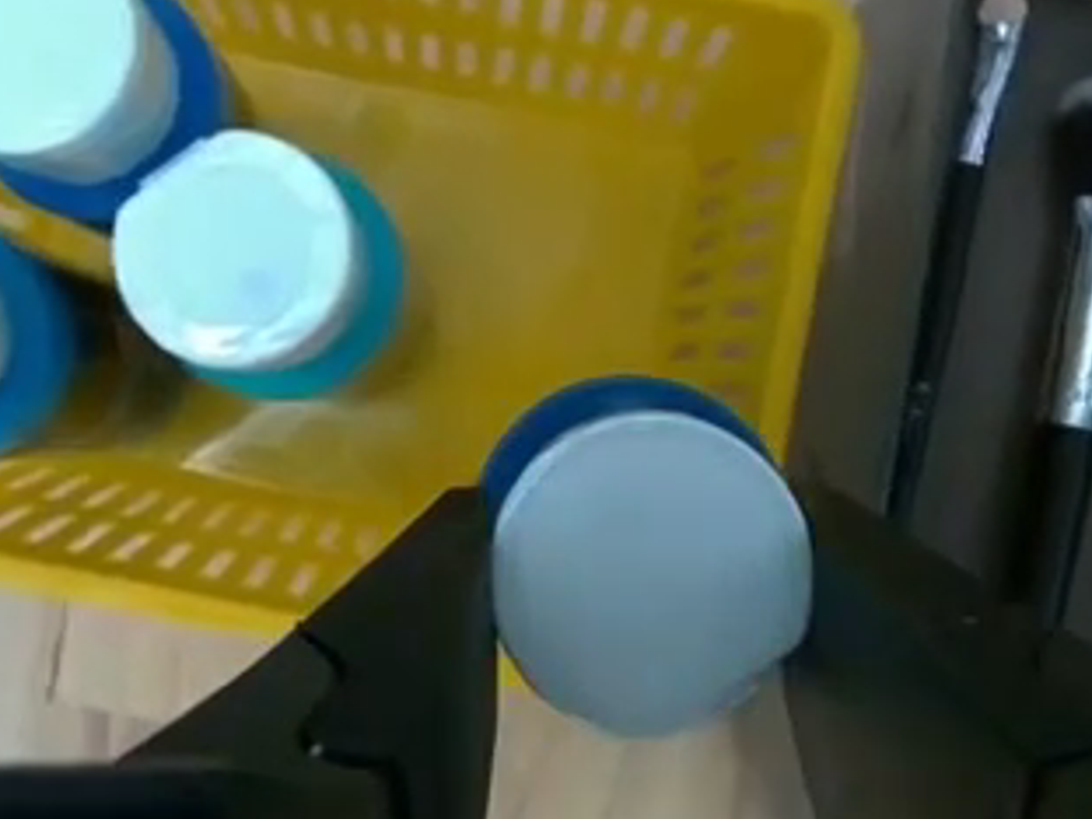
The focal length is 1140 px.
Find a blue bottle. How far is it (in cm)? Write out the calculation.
Location: (642, 547)
Edge pixels: (634, 379), (665, 731)
Apparent size = √((665 - 634)² + (731 - 379)²) = 353 px
Real size ≈ 3.1 cm
Distance from the camera = focal length × real size / apparent size = 1140 × 3.1 / 353 = 10.0 cm
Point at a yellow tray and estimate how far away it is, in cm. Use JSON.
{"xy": [764, 92], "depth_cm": 19.7}
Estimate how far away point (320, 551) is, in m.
0.198
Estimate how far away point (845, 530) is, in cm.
9.3
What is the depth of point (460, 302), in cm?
22.7
